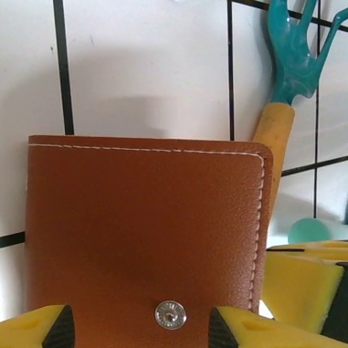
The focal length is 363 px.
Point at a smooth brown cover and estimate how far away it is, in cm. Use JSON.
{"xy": [147, 227], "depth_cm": 10.5}
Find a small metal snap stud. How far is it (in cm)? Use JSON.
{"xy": [170, 313], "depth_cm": 10.7}
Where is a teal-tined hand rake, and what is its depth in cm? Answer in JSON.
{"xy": [298, 34], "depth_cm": 21.8}
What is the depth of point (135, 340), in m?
0.110
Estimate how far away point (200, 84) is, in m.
0.179
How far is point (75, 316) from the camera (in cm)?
11.3
